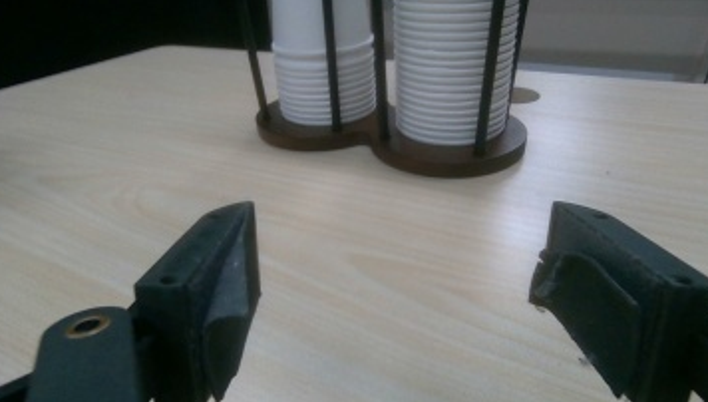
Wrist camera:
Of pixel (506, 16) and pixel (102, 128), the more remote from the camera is pixel (102, 128).
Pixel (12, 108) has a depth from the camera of 0.428 m.
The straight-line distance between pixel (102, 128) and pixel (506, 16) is 0.328 m.
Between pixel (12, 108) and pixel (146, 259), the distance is 0.340 m.
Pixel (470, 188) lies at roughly 0.255 m from the camera.
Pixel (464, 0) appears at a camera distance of 0.227 m.
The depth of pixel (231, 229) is 0.085 m.
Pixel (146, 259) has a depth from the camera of 0.212 m.
